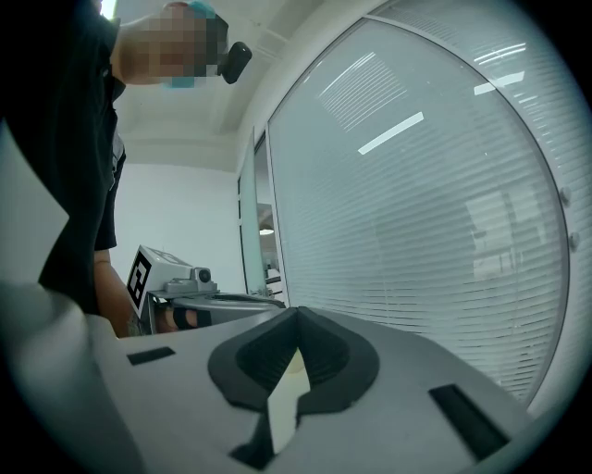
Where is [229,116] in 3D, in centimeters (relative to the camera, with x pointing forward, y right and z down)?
(167.3, -105.6, -188.8)

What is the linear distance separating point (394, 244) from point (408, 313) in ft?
0.705

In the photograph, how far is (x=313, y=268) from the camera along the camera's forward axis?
0.634 m

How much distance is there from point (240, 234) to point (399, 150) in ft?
5.459

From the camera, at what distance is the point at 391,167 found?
0.349 metres

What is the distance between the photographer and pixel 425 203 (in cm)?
28.7

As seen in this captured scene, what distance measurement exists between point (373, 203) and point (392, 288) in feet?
0.901

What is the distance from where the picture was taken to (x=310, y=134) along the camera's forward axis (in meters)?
0.618

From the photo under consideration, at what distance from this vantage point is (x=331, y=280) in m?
0.553

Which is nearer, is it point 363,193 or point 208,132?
point 363,193

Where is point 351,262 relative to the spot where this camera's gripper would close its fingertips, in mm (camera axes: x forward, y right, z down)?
(377, 203, 43)

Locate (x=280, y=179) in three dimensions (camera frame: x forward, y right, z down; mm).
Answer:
(831, -101, -354)

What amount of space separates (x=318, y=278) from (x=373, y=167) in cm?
49.0

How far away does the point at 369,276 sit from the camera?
428 mm

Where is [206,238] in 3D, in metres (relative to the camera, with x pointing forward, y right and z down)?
(1.425, -1.023, 0.027)

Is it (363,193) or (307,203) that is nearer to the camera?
(363,193)

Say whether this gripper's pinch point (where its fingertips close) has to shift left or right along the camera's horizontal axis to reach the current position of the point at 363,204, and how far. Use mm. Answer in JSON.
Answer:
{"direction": "right", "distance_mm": 229}

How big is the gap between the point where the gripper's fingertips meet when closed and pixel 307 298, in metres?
0.620

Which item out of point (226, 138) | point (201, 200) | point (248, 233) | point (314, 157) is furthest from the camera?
point (226, 138)

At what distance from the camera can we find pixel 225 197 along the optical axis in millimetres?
1614

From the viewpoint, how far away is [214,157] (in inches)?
66.22

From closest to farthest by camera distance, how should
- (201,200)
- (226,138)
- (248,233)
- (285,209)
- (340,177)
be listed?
(340,177)
(285,209)
(248,233)
(201,200)
(226,138)

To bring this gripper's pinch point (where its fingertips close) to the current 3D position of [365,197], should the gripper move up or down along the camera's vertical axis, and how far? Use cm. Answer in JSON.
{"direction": "up", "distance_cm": 18.1}

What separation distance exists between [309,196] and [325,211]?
12.3 cm

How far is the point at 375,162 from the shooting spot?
1.278 feet

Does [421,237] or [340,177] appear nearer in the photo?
[421,237]

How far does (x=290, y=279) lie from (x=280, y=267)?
10.0 cm
